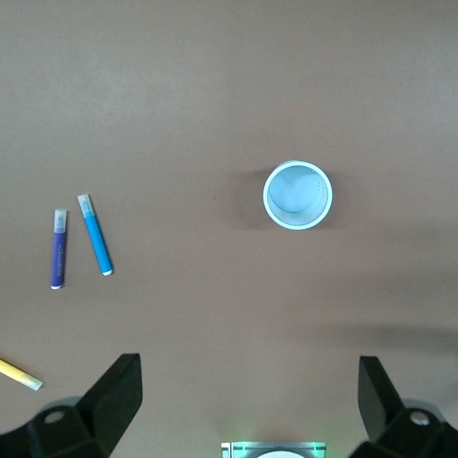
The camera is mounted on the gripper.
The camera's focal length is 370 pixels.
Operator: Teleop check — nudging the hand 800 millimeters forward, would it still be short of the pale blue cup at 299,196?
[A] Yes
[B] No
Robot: [B] No
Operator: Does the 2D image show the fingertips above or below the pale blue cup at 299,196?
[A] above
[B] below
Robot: [B] below
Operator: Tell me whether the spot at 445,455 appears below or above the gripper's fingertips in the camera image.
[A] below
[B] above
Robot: [A] below
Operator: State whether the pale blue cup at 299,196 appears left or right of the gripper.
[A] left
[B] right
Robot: [B] right
